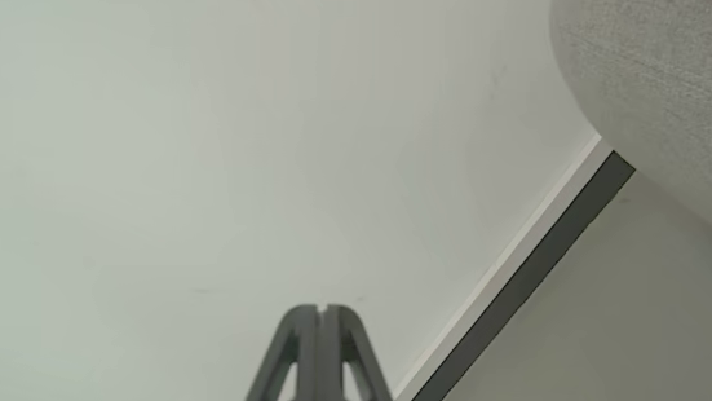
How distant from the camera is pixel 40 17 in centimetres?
60.5

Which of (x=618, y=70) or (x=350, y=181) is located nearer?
(x=618, y=70)

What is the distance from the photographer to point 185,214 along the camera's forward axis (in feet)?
2.293

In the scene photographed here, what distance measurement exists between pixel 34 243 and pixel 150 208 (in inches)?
5.44

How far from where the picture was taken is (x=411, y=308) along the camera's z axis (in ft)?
2.597

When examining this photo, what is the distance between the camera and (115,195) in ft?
2.226

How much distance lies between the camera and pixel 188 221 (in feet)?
2.306

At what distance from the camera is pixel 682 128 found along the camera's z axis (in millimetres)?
302

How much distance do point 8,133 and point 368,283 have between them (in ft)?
1.409

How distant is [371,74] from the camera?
673 mm

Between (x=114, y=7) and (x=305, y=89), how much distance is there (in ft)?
0.650

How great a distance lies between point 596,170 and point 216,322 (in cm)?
48.5

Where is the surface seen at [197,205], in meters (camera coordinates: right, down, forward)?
(-0.179, 0.005, 0.697)

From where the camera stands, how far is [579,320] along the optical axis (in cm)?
73.8

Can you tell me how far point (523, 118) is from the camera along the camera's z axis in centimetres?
71.8

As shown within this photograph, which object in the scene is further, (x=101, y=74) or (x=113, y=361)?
(x=113, y=361)

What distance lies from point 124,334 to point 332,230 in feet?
0.941

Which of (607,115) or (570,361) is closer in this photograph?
(607,115)

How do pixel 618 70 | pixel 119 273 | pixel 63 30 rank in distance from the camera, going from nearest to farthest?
pixel 618 70, pixel 63 30, pixel 119 273

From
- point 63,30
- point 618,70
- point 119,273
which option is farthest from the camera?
point 119,273

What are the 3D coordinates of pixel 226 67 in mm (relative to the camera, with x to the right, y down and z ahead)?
(-132, -132, 647)

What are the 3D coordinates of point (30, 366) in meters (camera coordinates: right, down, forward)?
(-0.408, 0.204, 0.742)

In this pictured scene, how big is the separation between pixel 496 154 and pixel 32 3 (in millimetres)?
498
